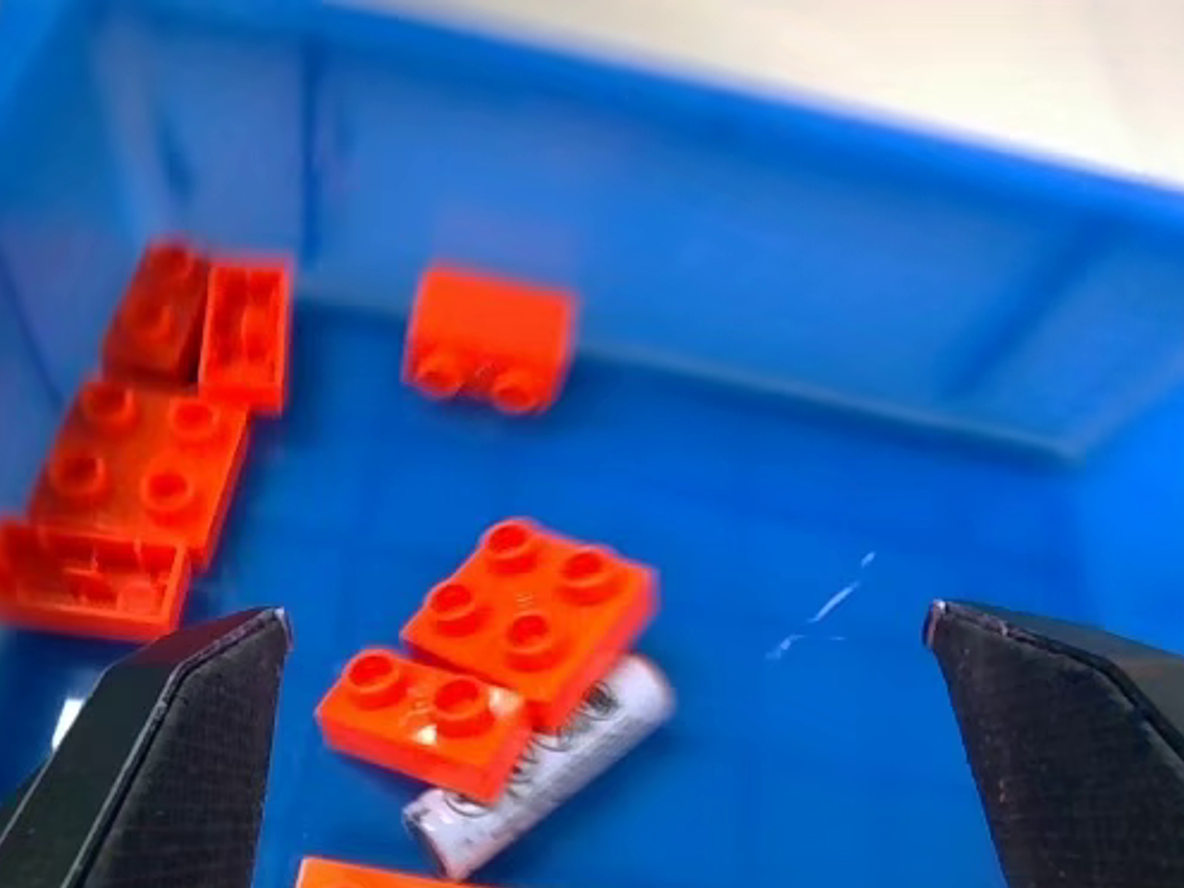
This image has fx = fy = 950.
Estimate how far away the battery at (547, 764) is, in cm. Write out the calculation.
Real size: about 5.0 cm
Opposite edges: (429, 846), (667, 683)
Apparent size = sqrt((667 - 429)^2 + (846 - 683)^2) = 288 px
Distance from the camera = focal length * real size / apparent size = 950 * 5.0 / 288 = 16.5 cm
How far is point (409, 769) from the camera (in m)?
0.154
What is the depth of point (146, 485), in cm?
16.3
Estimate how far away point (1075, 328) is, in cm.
19.1
